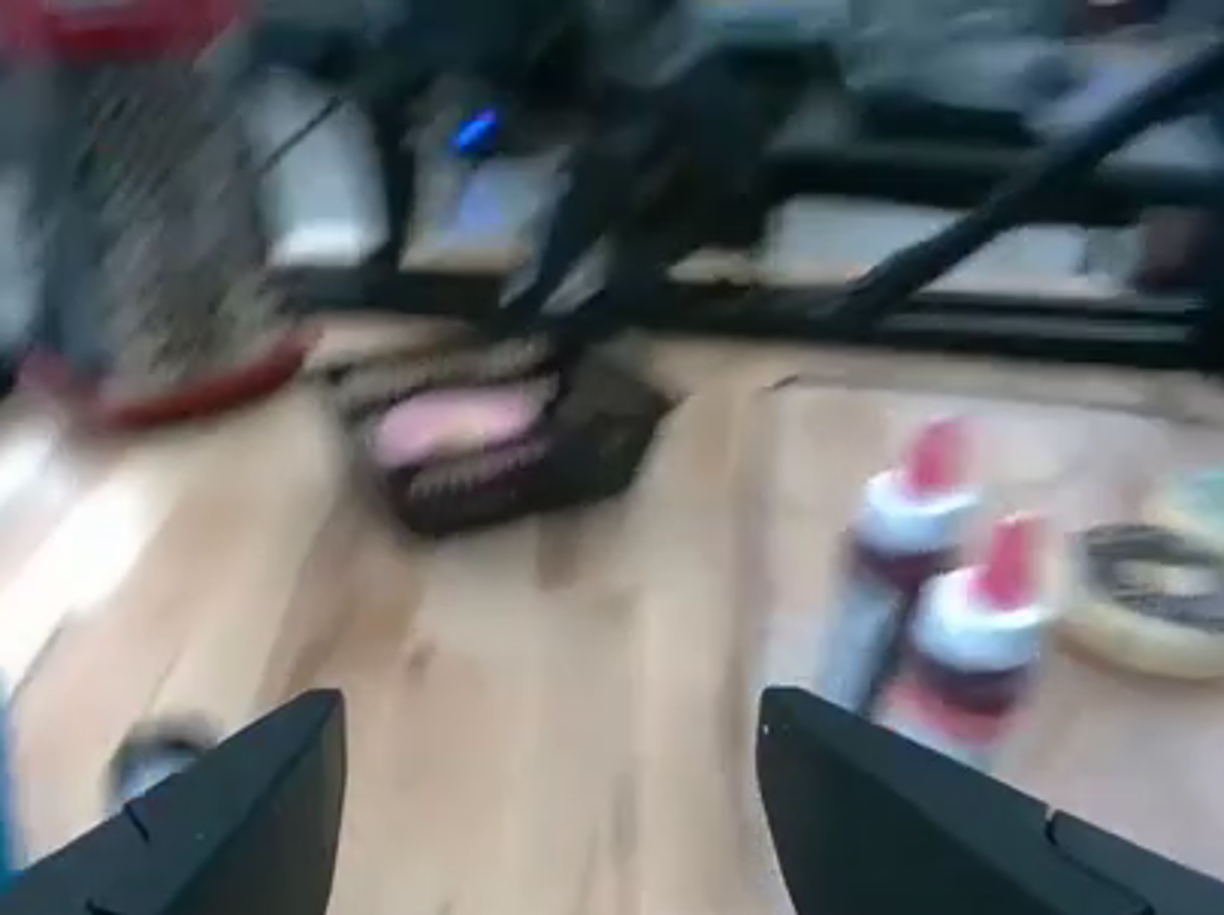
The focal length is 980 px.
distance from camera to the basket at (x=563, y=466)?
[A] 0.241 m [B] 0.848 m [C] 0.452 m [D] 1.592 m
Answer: C
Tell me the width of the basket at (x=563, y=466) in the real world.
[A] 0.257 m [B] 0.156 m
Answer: B
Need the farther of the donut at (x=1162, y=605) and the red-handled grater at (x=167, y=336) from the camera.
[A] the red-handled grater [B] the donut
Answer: A
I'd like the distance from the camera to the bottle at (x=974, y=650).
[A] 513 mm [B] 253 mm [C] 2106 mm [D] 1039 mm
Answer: B
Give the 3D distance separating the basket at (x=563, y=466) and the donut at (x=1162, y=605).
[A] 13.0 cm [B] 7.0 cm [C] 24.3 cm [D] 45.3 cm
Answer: C
